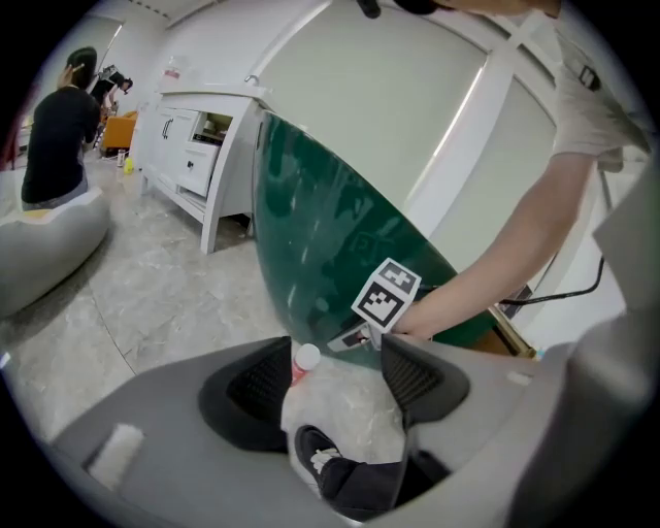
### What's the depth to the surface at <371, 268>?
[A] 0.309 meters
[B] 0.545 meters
A

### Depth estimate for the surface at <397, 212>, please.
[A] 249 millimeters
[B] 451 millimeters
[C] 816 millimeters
A

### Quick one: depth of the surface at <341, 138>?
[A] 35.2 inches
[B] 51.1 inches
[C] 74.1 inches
A

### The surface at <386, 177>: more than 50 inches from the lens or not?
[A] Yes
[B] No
B

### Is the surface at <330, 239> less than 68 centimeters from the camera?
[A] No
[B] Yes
B

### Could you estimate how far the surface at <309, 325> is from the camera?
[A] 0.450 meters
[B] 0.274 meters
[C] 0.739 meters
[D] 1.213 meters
A

